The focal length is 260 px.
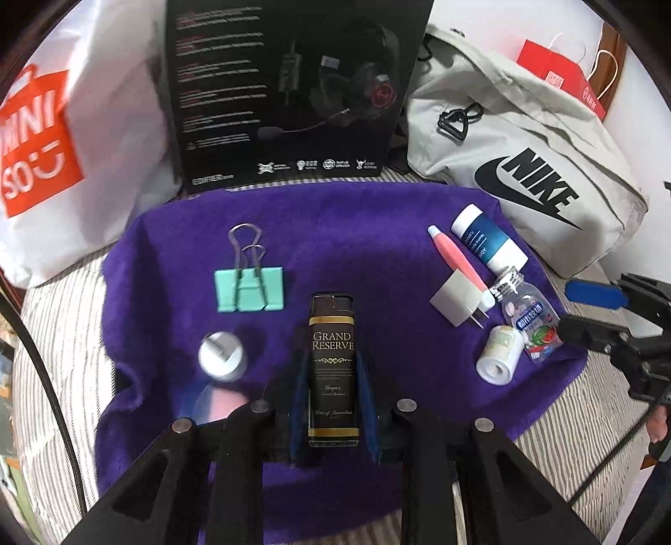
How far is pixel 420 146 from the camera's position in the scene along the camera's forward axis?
24.0cm

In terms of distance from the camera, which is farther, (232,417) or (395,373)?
(395,373)

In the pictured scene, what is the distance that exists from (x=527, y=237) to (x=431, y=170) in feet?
0.465

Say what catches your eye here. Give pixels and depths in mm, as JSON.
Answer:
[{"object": "purple towel", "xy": [369, 235], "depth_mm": 205}, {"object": "Grand Reserve box", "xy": [334, 369], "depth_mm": 115}]

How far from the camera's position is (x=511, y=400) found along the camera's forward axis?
144 millimetres

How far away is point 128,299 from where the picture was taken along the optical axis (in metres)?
0.116

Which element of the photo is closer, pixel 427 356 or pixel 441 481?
pixel 441 481

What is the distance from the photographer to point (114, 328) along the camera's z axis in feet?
0.337

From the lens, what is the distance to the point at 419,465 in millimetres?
52

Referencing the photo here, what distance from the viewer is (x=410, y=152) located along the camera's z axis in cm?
25.6

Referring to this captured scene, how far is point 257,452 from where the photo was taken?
0.204ft

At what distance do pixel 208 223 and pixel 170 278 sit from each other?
48 mm

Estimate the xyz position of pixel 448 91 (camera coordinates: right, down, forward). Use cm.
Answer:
(11.7, -20.1, 18.1)

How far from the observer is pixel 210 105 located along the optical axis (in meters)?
0.147

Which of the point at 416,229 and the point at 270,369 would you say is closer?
the point at 270,369

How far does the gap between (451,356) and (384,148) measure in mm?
211

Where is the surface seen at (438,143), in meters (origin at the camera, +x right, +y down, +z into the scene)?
(0.112, -0.156, 0.223)
